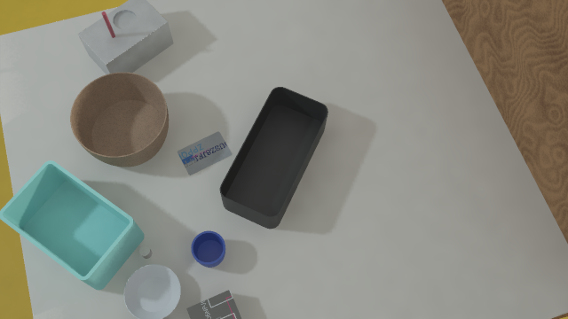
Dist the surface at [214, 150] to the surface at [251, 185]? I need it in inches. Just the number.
3.8
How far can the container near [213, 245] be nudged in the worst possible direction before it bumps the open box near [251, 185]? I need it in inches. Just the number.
2.0
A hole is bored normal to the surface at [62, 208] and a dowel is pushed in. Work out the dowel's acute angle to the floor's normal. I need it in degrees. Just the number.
0
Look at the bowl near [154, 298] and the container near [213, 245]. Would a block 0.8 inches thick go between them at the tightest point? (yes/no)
Yes
